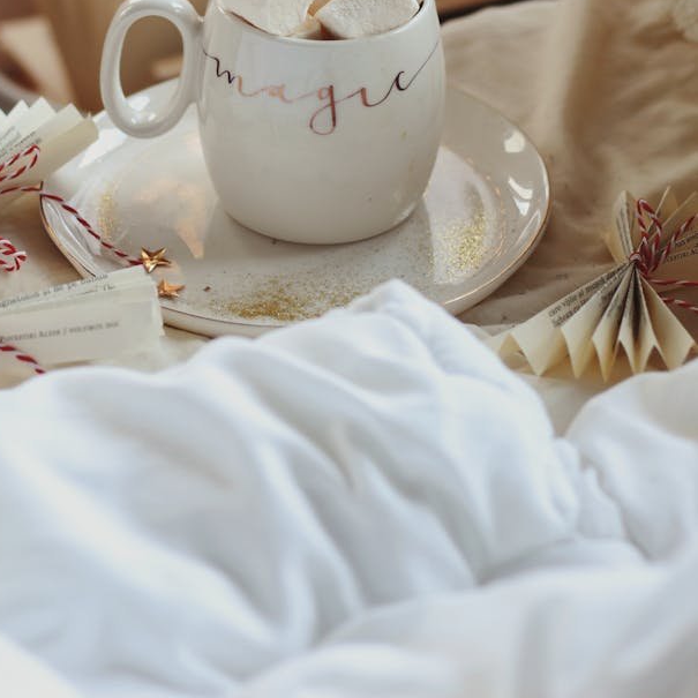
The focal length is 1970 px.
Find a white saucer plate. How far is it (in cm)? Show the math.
Location: (293, 275)
Opposite edges: (49, 229), (545, 222)
Apparent size = sqrt((545 - 49)^2 + (229 - 222)^2) = 496 px
Physical size: about 18.5 cm
Distance = focal length * physical size / apparent size = 1970 * 18.5 / 496 = 73.5 cm
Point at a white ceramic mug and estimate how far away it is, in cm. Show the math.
Location: (298, 115)
Opposite edges: (102, 57), (435, 158)
Apparent size = sqrt((435 - 102)^2 + (158 - 57)^2) = 348 px
Physical size: about 12.4 cm
Distance = focal length * physical size / apparent size = 1970 * 12.4 / 348 = 70.2 cm
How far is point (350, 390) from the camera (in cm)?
57.1
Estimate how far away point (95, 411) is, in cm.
58.5
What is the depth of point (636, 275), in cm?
69.1
